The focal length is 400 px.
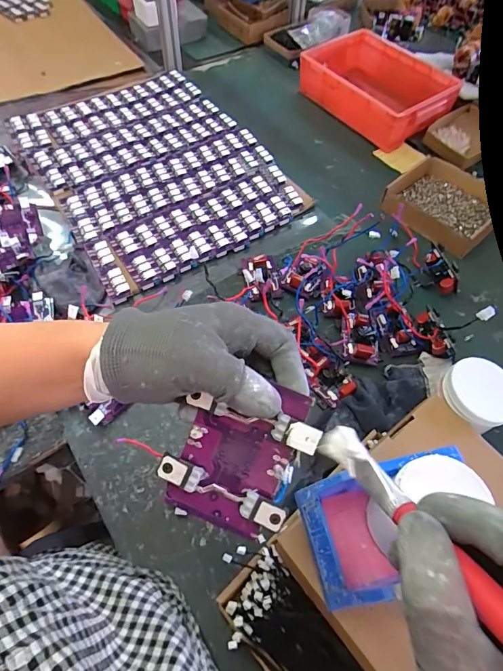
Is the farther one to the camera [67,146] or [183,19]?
[183,19]

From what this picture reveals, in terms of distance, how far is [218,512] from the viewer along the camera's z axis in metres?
0.26

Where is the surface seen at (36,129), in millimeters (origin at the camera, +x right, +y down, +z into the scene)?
(-535, -513, 1005)

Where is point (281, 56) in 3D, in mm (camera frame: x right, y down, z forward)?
(92, -848, 1230)

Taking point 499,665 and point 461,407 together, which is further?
point 461,407

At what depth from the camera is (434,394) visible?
1.919 ft

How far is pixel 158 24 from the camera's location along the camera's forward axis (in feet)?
3.85

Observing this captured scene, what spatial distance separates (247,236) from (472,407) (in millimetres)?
517

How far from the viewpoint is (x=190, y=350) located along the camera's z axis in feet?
0.75

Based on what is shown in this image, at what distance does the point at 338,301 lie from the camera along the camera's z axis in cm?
72.3

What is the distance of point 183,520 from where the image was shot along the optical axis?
0.56m

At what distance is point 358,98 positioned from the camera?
1.00 metres

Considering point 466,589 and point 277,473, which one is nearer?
point 466,589

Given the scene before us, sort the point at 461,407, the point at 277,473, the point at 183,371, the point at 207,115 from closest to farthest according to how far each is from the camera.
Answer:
the point at 183,371, the point at 277,473, the point at 461,407, the point at 207,115

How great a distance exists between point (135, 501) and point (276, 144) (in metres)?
0.93

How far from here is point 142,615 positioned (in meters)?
0.28

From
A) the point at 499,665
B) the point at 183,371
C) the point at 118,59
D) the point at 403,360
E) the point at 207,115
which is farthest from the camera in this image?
the point at 118,59

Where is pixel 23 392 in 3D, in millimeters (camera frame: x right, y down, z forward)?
(-153, 38, 272)

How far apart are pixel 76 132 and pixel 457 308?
97.1 centimetres

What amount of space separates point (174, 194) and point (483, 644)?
898 mm

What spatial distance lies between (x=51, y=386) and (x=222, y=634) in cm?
40.5

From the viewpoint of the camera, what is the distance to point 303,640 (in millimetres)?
464

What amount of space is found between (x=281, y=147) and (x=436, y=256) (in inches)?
20.61
